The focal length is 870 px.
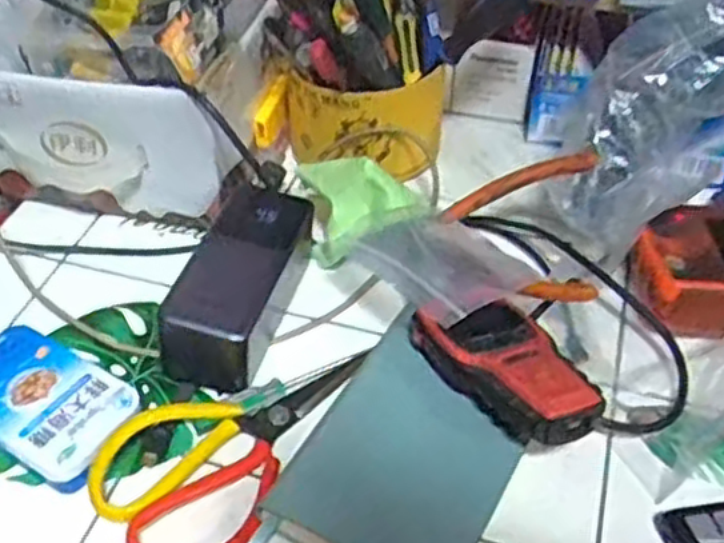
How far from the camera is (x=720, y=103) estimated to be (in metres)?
0.527

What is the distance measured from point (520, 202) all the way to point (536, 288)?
0.409 ft

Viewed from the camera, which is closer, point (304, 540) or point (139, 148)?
point (304, 540)

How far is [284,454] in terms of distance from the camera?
45.9 cm

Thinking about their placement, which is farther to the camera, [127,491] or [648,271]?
[648,271]

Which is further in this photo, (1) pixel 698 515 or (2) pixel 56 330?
(2) pixel 56 330

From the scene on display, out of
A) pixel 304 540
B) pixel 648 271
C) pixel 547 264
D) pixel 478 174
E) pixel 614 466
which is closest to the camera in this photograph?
pixel 304 540

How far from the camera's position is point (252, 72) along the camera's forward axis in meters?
0.587

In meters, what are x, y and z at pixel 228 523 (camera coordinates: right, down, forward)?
(-0.067, 0.126, 0.430)

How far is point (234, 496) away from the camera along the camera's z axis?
0.441 m

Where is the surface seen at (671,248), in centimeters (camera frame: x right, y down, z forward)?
(17.9, -1.3, 52.6)

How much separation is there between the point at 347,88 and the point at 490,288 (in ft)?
0.560

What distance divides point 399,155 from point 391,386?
0.200 m

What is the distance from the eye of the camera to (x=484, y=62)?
2.146 feet

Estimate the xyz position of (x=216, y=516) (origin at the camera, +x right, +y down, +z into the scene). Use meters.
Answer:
(-0.073, 0.124, 0.432)

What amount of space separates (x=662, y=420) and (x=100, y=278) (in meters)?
0.351

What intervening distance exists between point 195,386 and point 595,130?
0.280 m

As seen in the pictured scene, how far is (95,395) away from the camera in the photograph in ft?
1.505

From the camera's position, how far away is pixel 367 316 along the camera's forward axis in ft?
1.773

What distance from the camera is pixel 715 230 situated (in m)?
0.543

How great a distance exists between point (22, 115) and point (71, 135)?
34mm

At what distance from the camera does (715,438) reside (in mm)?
474

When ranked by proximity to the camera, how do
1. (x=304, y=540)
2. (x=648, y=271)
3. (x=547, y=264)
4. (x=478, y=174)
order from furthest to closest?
(x=478, y=174) → (x=547, y=264) → (x=648, y=271) → (x=304, y=540)
